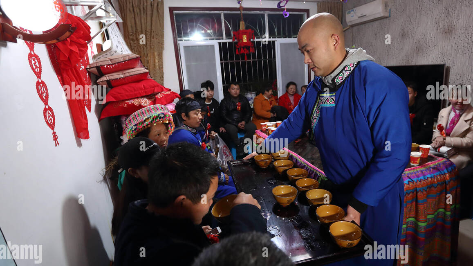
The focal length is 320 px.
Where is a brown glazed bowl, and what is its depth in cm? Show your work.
Position in the image: (345, 233)
Opposite edges: (328, 227), (360, 238)
Span in the image = √((360 - 328)² + (238 - 227)²) = 34 px
True span ≈ 10.9 cm
Depth = focal length · true span / span in the image = 320 · 10.9 / 34 = 102.6 cm
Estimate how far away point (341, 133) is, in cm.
123.3
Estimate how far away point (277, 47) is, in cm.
450.7
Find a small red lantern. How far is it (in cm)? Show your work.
Position in the image: (243, 37)
Opposite edges: (240, 4), (246, 60)
Span in the image = √((246 - 240)² + (60 - 4)²) = 56 px
True span ≈ 71.3 cm
Depth = focal length · true span / span in the image = 320 · 71.3 / 56 = 407.4 cm
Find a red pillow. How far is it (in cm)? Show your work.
Position in the image: (136, 103)
Opposite edges: (100, 114), (177, 94)
Span in the image = √((177 - 100)² + (114 - 94)²) = 80 px
True span ≈ 48.5 cm
Depth = focal length · true span / span in the image = 320 · 48.5 / 80 = 194.0 cm
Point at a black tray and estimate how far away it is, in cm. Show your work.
Position in the image: (291, 218)
Opposite edges: (229, 161), (337, 260)
Span in the image = √((337 - 229)² + (260 - 161)²) = 147 px
True span ≈ 50.4 cm
Depth = focal length · true span / span in the image = 320 · 50.4 / 147 = 109.7 cm
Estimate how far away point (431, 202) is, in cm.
154.9
